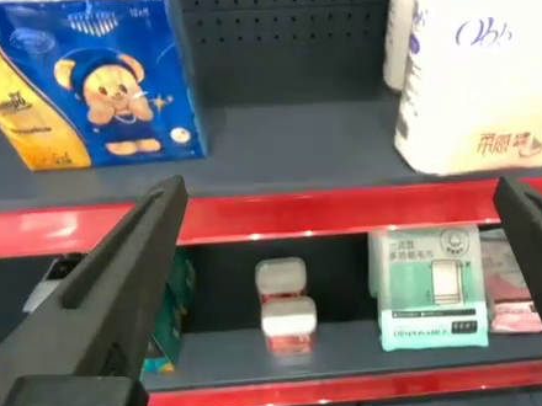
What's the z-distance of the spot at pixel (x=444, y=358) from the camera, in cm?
Close to 61.6cm.

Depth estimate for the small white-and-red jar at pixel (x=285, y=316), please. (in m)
Its depth is about 0.614m.

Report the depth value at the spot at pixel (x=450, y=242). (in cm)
The camera is 63.9cm from the spot at pixel (x=450, y=242).

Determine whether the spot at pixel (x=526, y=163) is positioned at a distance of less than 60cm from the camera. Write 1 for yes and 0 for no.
1

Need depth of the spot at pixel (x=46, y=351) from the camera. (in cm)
It's 7.6cm away.

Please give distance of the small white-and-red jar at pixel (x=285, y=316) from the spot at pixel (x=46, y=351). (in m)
Around 0.561m.

